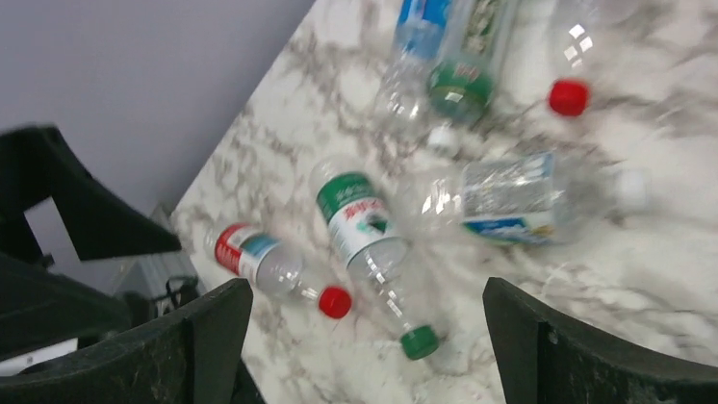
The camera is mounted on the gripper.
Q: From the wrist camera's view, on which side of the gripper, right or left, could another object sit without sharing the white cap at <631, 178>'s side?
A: left
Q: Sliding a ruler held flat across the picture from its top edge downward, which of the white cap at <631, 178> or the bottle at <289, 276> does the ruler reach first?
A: the white cap
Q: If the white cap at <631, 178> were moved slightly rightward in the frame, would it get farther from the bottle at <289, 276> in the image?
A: yes
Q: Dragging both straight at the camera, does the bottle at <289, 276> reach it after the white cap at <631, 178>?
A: yes
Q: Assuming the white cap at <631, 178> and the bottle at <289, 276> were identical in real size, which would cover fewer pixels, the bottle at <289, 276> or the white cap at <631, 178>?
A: the bottle
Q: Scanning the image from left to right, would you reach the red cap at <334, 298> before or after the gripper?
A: before
